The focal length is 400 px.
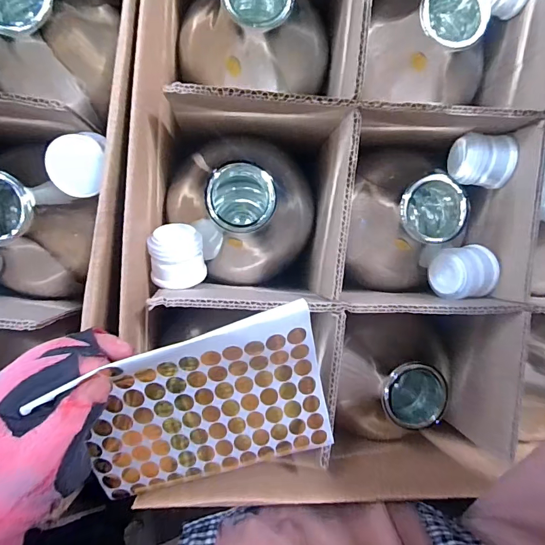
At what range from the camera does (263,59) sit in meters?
0.331

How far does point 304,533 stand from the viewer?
29.3 centimetres

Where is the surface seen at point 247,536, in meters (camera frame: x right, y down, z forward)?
(-0.018, 0.194, 0.298)

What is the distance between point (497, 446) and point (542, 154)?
0.743ft

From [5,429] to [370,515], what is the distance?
242mm

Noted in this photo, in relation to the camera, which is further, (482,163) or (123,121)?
(482,163)

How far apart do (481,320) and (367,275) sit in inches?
4.14

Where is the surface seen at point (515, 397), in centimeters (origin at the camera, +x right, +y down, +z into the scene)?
(18.4, 9.5, 30.7)

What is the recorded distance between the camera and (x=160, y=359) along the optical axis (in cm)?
22.7

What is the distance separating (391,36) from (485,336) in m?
0.269

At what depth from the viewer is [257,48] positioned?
12.67 inches

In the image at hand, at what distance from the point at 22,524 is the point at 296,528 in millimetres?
181

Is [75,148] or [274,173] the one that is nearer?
[75,148]

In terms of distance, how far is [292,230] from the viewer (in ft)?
1.162

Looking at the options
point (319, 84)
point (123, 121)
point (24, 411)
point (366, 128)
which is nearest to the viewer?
point (24, 411)

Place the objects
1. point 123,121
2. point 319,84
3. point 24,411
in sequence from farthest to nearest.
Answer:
1. point 319,84
2. point 123,121
3. point 24,411

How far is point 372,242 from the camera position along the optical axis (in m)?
0.363

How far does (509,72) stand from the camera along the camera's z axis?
34.9 cm

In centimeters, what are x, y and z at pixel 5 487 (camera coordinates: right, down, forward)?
(-14.4, 11.6, 21.8)

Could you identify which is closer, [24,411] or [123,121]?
[24,411]

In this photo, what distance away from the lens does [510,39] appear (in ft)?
1.147

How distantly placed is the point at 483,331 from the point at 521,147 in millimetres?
154

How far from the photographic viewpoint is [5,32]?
28.5 cm
